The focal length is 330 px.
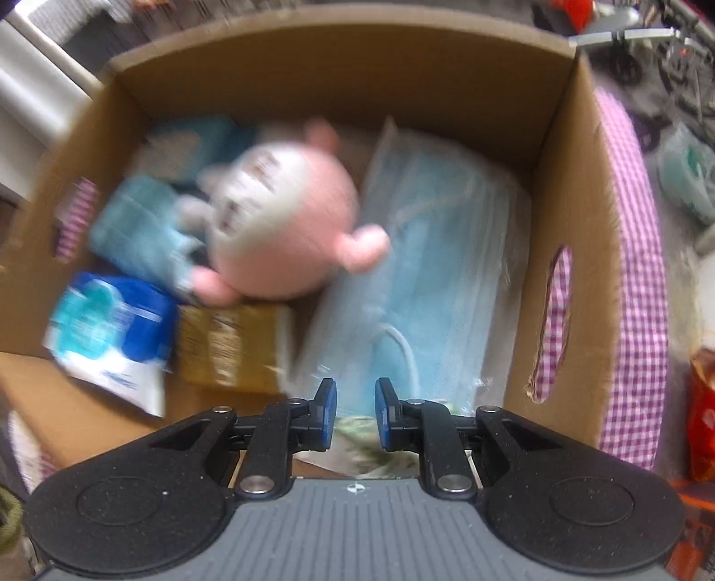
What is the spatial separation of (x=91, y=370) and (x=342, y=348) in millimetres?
188

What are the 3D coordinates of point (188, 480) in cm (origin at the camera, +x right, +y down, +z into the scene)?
(-3.1, 3.5, 5.0)

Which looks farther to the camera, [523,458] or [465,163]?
[465,163]

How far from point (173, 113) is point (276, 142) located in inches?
4.86

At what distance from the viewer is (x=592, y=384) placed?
9.2 cm

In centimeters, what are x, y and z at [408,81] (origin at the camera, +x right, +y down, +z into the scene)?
(3.1, -13.1, 18.2)

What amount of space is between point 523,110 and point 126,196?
11.71 inches

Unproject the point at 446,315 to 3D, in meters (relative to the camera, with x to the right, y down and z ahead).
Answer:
(0.051, 0.014, 0.192)

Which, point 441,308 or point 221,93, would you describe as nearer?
point 441,308

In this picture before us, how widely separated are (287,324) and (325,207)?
72 millimetres

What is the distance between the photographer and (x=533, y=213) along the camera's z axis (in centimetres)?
19.7

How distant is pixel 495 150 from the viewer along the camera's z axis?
0.691 feet

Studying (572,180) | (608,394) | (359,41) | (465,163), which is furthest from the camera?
(465,163)

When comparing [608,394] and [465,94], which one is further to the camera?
[465,94]

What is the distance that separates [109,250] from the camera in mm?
231

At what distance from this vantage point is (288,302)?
0.689 feet

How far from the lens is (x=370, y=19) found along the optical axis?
147 millimetres

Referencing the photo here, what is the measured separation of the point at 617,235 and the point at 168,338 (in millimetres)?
252

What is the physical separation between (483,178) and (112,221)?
28.9cm

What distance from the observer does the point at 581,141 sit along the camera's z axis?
12.6 centimetres

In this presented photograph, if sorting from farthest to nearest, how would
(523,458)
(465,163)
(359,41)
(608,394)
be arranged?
(465,163) > (359,41) > (608,394) > (523,458)

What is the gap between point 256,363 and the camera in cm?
19.0

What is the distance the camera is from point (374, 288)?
0.20m
